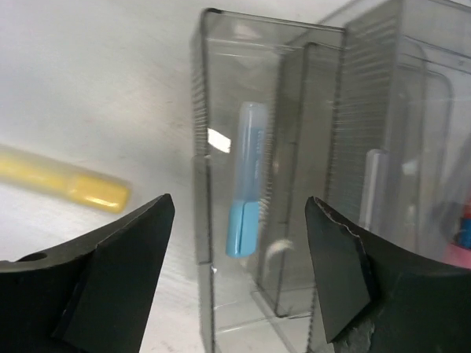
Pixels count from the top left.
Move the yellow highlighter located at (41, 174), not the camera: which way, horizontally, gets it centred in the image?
right
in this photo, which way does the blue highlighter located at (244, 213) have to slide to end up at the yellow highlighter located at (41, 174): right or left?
left
